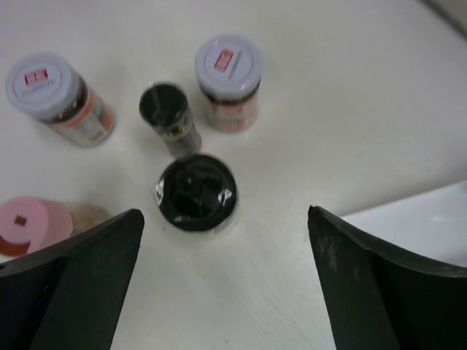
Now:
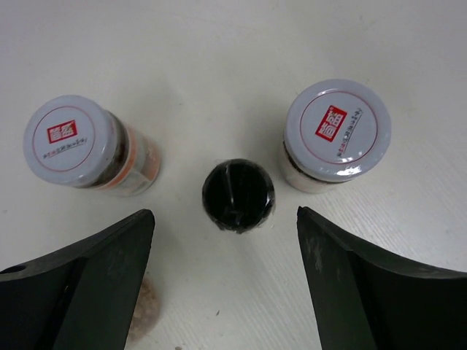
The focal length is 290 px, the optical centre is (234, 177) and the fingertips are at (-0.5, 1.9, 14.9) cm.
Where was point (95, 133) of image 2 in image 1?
[61, 78]
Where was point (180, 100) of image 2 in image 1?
[129, 74]
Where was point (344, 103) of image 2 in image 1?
[231, 47]
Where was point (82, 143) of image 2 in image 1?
[51, 84]
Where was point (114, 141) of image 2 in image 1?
[75, 86]
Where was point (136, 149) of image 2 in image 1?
[93, 99]
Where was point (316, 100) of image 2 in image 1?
[213, 47]
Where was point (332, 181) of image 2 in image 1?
[235, 99]
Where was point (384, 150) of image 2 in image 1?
[258, 73]
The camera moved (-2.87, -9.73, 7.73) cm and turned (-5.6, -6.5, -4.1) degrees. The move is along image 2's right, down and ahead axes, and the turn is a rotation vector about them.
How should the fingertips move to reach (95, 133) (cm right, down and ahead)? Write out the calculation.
Same point in image 1: (61, 78)
Lens distortion: small
Without the rotation = (61, 78) rotated by (5.6, 6.5, 4.1) degrees = (105, 41)
Parallax in y = 41 - 133 = -92 px
Pixels from centre = 41 - 177 = -136 px
Depth = (focal length * move down - pixels from centre * move ahead) / parallax = (290 * (-9.73) - (-136) * 7.73) / (-92) = (-2821.7 - (-1051.28)) / (-92) = -1770.42 / (-92) = 19.2 cm
Right of the camera ≈ -9.4 cm
Down from the camera ≈ -3.0 cm
From the fingertips = (right, down, depth) - fingertips = (-9.4, -3.0, 19.2) - (-0.5, 1.9, 14.9) = (-8.9, -4.9, 4.3) cm
Between the fingers? no
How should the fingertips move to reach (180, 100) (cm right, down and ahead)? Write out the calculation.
Same point in image 1: (129, 74)
Lens distortion: small
Without the rotation = (129, 74) rotated by (5.6, 6.5, 4.1) degrees = (170, 39)
Parallax in y = 39 - 100 = -61 px
Pixels from centre = 39 - 177 = -138 px
Depth = (focal length * move down - pixels from centre * move ahead) / parallax = (290 * (-9.73) - (-138) * 7.73) / (-61) = (-2821.7 - (-1066.74)) / (-61) = -1754.96 / (-61) = 28.8 cm
Right of the camera = (x - centre x) * depth / focal length = (180 - 234) * 28.8 / 290 = -5.4 cm
Down from the camera = (y - centre y) * depth / focal length = (100 - 177) * 28.8 / 290 = -7.6 cm
From the fingertips = (right, down, depth) - fingertips = (-5.4, -7.6, 28.8) - (-0.5, 1.9, 14.9) = (-4.9, -9.5, 13.9) cm
Between the fingers? no
